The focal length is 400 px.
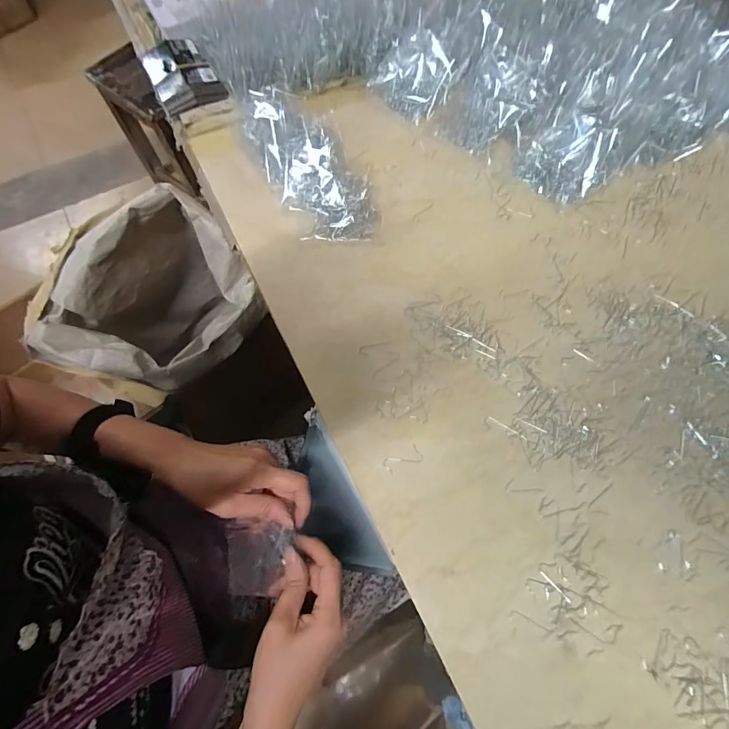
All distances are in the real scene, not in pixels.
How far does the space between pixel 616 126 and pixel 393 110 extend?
0.841 ft

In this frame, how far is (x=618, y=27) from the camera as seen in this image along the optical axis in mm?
492

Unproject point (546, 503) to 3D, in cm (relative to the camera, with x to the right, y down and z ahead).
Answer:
(15.7, 12.0, 34.8)

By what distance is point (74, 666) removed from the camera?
224mm

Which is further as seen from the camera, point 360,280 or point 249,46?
point 249,46

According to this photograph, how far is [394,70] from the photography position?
50.7 centimetres

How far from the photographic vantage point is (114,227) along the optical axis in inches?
22.57

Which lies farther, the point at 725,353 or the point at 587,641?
the point at 725,353

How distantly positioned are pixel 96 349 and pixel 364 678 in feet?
2.445

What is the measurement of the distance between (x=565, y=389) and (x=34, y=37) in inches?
92.06

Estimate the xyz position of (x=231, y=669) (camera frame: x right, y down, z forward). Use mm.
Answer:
(-125, 285, 377)

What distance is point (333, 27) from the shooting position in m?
0.497

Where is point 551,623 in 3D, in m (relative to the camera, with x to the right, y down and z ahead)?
(0.147, 0.203, 0.317)

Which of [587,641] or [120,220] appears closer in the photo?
[587,641]

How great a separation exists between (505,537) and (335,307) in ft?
0.859

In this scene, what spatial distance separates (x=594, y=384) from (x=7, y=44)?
235.9 centimetres

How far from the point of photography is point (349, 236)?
1.441 feet

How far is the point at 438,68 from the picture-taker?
494mm

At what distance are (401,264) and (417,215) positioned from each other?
6.7 cm

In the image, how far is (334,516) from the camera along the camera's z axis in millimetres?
403

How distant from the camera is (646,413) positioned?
376mm

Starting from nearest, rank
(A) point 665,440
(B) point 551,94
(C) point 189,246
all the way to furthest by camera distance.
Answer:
1. (A) point 665,440
2. (B) point 551,94
3. (C) point 189,246

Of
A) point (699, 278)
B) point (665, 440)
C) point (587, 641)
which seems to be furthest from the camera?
point (699, 278)
